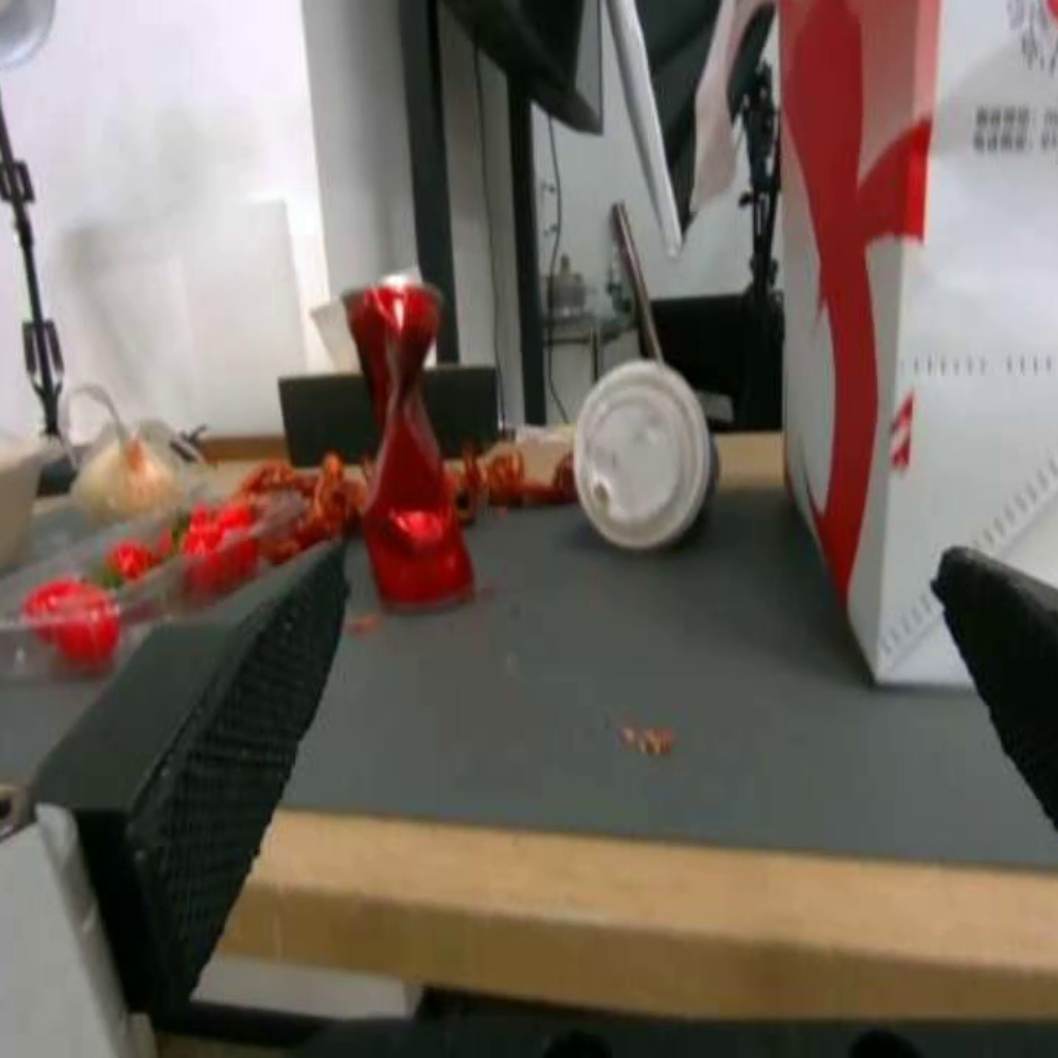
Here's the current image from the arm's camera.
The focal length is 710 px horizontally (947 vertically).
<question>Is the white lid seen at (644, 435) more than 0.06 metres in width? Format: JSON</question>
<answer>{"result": true}</answer>
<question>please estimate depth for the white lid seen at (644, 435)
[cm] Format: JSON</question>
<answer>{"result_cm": 44.8}</answer>
